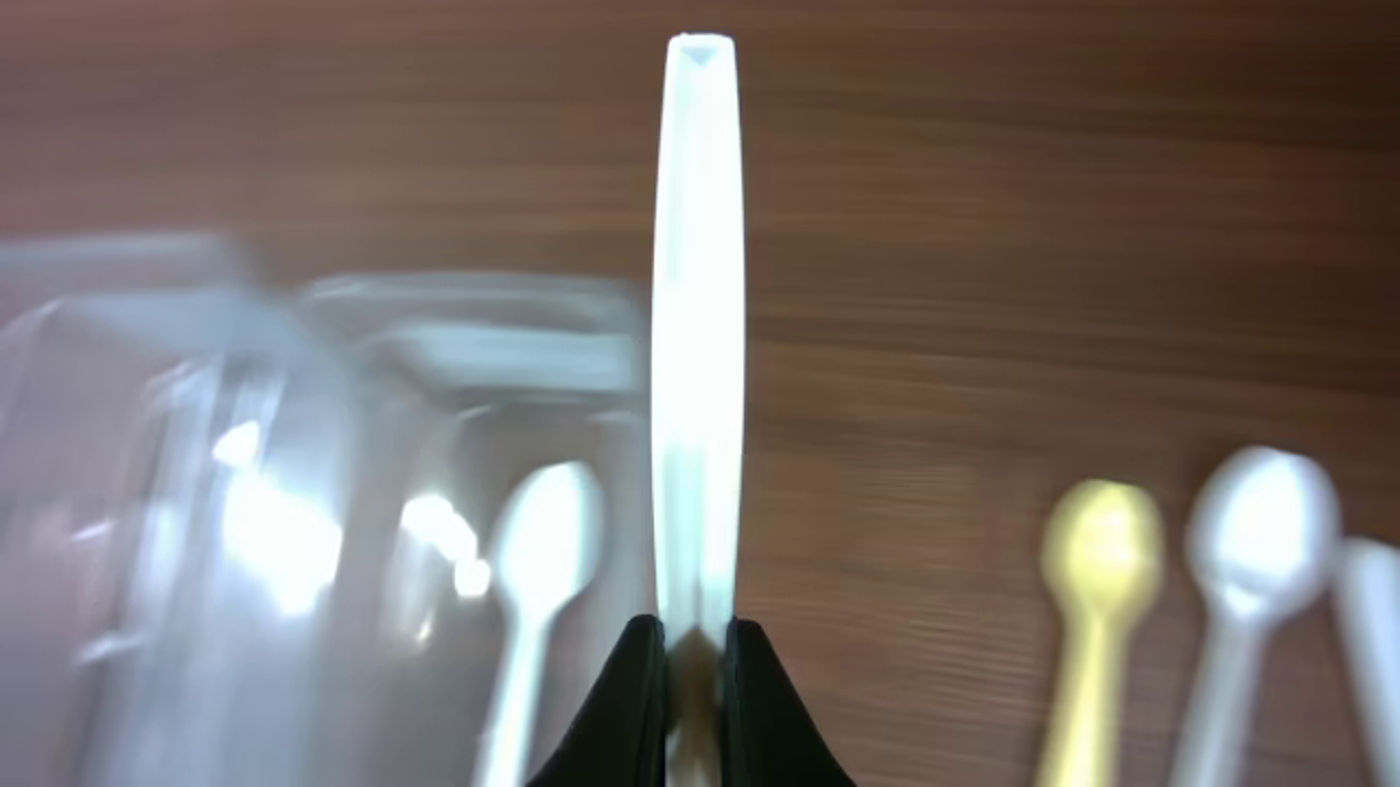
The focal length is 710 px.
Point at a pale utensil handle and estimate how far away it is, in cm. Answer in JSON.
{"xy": [1081, 744], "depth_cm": 26.1}
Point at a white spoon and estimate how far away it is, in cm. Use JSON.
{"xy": [1265, 517], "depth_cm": 27.5}
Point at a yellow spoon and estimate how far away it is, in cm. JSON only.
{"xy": [1101, 560], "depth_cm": 27.6}
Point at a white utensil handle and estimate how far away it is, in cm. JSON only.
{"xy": [1221, 698], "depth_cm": 26.2}
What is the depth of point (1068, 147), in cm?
34.2
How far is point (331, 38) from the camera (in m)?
0.417
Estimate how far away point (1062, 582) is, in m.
0.278
